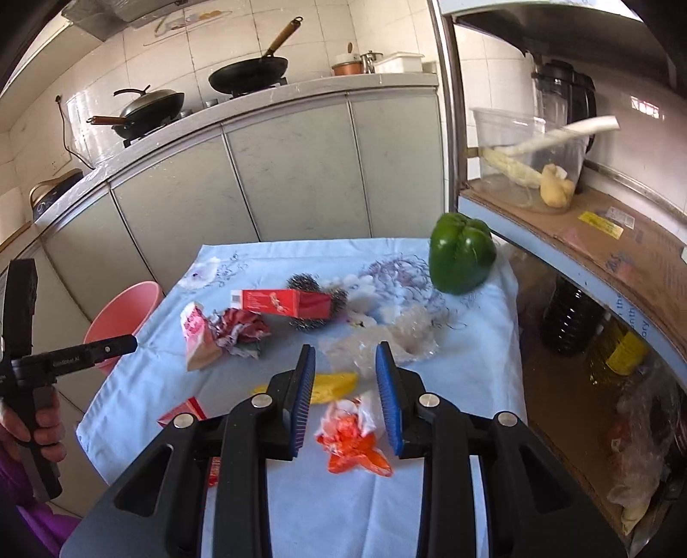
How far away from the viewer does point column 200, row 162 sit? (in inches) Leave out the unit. 24.3
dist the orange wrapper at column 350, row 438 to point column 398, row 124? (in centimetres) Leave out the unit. 93.0
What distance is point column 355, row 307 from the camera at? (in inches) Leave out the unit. 12.2
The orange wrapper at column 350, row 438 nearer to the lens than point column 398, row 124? Yes.
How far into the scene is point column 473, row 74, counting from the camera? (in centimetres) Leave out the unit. 57.2
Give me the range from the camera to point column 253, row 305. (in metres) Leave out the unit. 0.265
